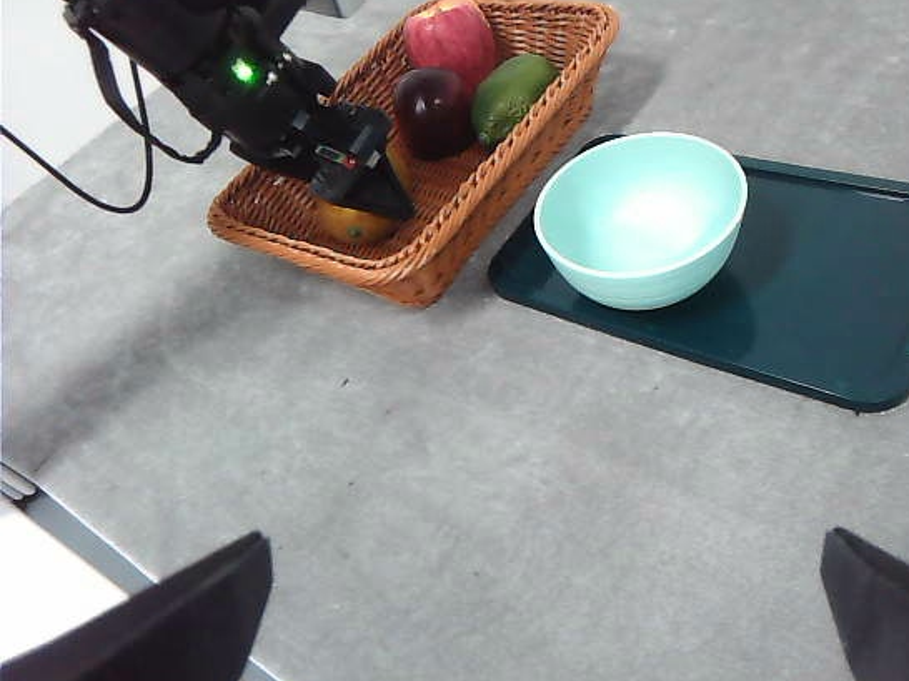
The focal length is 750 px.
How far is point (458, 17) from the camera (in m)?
0.567
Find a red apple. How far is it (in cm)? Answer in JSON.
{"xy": [452, 42], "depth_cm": 56.3}
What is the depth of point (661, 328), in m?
0.435
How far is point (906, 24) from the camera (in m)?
0.556
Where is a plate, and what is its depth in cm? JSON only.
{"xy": [831, 295], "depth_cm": 41.9}
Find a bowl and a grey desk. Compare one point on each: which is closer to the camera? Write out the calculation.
Bowl: at (641, 217), depth ~ 47.1 cm
Grey desk: at (500, 526), depth ~ 38.5 cm
Depths: 38.5 < 47.1
Answer: grey desk
